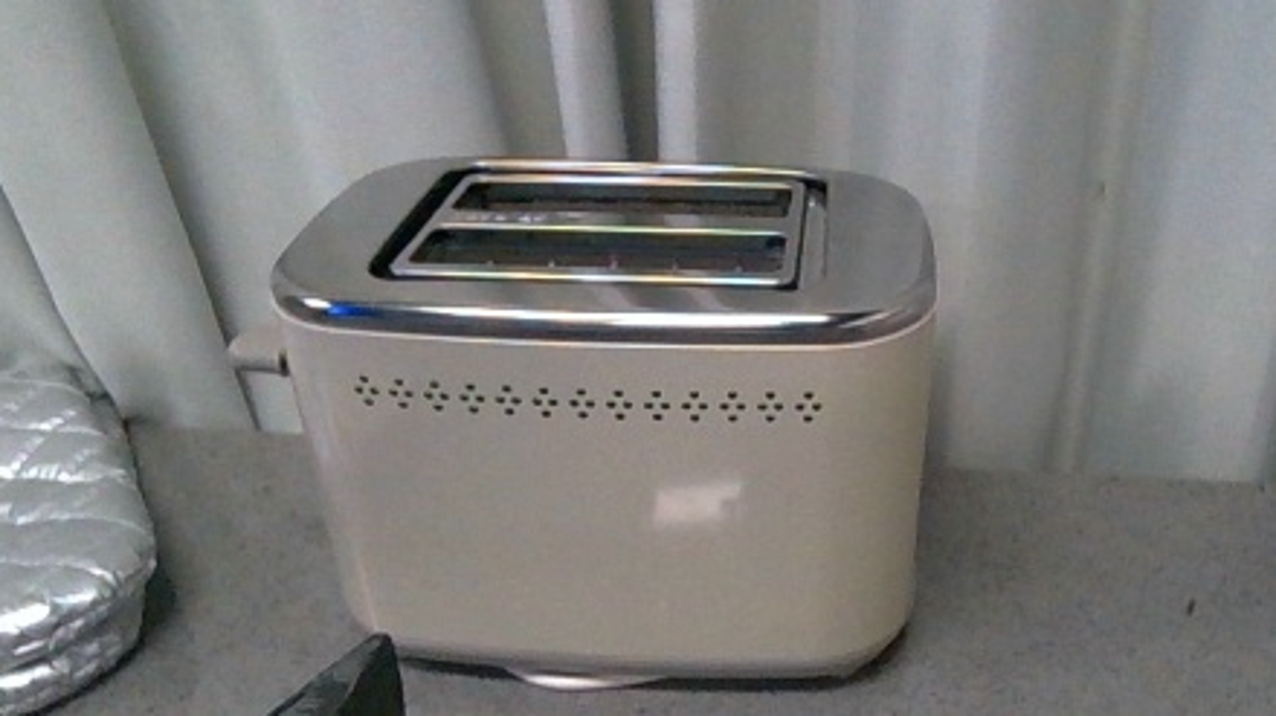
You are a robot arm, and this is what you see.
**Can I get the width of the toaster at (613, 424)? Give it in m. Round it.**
~0.23 metres.

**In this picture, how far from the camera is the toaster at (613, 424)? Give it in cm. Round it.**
~41 centimetres.

